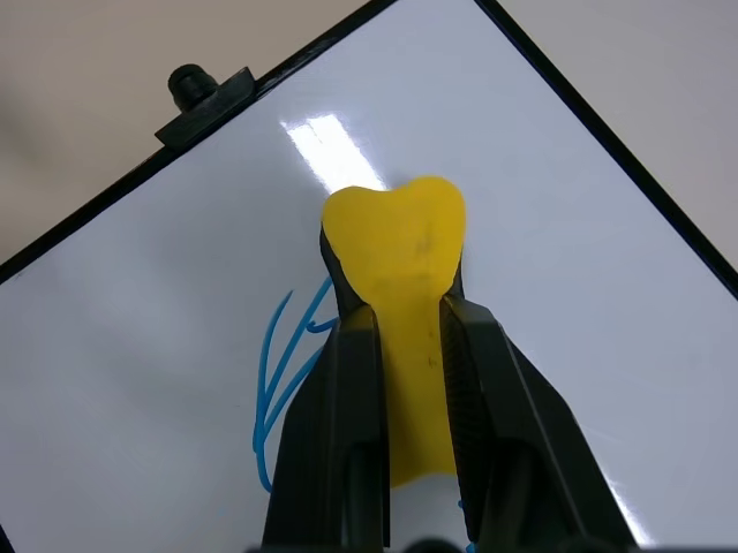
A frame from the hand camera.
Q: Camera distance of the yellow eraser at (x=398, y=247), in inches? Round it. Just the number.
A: 4
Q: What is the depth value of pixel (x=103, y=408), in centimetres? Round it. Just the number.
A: 12
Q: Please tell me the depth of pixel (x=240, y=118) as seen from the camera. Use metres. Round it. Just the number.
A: 0.13
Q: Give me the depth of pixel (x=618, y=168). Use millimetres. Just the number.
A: 126
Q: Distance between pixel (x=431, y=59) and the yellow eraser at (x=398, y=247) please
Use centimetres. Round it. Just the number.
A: 6
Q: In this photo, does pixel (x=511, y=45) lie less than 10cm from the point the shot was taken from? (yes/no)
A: No.
